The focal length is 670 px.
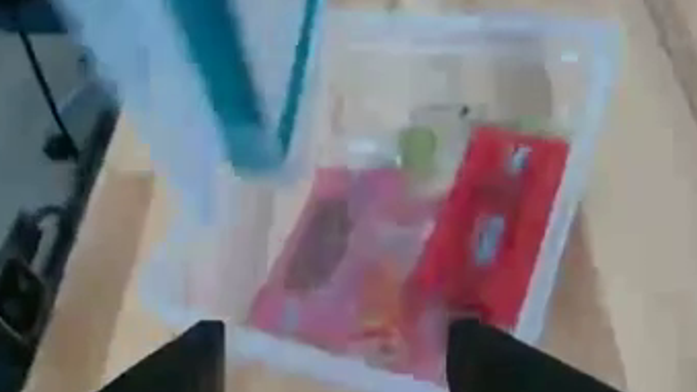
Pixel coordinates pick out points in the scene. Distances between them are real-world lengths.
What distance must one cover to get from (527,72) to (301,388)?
0.260 meters

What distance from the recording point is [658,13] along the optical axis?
1.547ft

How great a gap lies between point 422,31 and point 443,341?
26.8cm

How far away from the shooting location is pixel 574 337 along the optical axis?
32.5 cm

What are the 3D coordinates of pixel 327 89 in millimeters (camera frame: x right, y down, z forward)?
(-17, -78, 495)

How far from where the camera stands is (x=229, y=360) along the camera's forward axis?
35.4 cm

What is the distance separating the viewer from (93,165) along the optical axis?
495 millimetres

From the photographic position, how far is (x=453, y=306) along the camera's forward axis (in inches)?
13.22

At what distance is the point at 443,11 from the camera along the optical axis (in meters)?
0.528

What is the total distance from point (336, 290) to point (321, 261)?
0.023m

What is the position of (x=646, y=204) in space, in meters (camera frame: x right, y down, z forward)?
(0.156, 0.005, 0.370)

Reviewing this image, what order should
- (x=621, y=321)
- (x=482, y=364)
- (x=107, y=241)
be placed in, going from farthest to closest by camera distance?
(x=107, y=241), (x=621, y=321), (x=482, y=364)

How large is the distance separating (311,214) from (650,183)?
0.620 feet

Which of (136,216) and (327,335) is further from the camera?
(136,216)

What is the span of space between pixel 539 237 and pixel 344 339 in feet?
0.362

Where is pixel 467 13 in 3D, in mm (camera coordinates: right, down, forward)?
(87, -136, 519)

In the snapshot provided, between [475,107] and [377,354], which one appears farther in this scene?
[475,107]

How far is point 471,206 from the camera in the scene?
0.361 meters

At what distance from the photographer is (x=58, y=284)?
412 millimetres

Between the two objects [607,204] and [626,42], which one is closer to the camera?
[607,204]

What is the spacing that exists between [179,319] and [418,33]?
0.919ft

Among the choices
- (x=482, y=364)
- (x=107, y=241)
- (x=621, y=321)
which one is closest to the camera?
(x=482, y=364)

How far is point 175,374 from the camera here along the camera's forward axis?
0.260ft
